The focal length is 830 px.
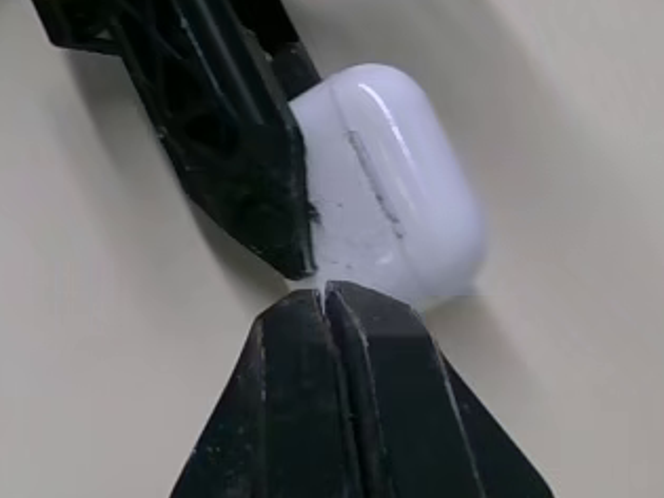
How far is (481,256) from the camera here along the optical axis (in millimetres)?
174

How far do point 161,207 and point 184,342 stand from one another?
0.036m

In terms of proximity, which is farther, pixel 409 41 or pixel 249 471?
pixel 409 41

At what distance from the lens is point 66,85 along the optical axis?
0.215 metres

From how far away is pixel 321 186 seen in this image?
17.4 centimetres

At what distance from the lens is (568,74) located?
0.245 meters

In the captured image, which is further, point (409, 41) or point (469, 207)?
point (409, 41)

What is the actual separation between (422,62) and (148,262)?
10.0 centimetres

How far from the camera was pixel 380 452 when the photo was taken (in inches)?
2.64

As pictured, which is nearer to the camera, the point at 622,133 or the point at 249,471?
the point at 249,471

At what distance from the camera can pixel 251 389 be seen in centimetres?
7.4

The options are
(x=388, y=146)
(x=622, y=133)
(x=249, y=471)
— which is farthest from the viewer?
(x=622, y=133)

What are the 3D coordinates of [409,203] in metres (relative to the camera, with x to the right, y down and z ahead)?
(0.016, -0.009, 0.170)

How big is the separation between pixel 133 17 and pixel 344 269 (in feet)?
0.226

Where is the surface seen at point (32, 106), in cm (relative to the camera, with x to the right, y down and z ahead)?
(-7.9, -3.7, 21.0)

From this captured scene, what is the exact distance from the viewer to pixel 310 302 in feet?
0.285

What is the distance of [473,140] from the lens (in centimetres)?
22.8

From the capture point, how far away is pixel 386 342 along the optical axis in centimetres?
7.6

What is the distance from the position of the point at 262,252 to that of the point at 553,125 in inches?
4.11

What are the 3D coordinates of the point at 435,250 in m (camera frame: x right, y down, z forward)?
(0.020, 0.000, 0.169)

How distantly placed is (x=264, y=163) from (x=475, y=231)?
46 millimetres

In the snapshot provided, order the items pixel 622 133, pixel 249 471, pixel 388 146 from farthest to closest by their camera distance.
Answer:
pixel 622 133 → pixel 388 146 → pixel 249 471
